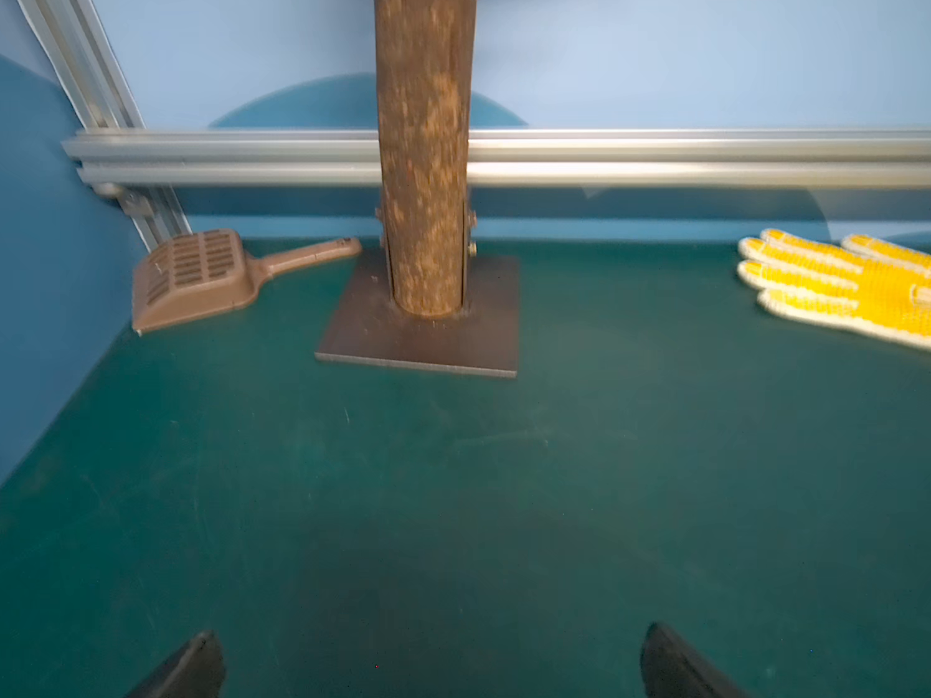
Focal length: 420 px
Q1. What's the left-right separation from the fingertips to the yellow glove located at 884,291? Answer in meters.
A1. Right 0.338 m.

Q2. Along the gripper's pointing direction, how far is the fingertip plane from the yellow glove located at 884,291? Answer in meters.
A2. 0.246 m.

